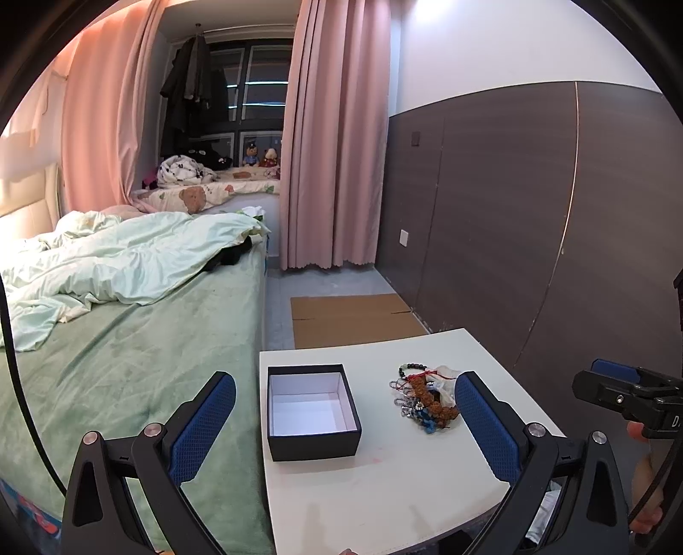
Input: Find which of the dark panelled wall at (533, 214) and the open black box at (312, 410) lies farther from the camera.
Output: The dark panelled wall, by depth.
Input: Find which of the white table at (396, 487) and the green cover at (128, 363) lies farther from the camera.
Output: The green cover, by depth.
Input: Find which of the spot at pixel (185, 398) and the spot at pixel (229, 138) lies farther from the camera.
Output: The spot at pixel (229, 138), by depth.
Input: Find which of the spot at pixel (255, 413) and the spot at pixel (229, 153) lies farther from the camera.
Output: The spot at pixel (229, 153), by depth.
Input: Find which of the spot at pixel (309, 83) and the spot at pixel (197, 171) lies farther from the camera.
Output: The spot at pixel (197, 171), by depth.
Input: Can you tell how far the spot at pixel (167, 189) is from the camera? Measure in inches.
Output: Looks like 58.8 in.
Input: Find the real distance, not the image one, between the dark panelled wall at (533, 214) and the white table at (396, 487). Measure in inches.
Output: Best guess: 33.5 in.
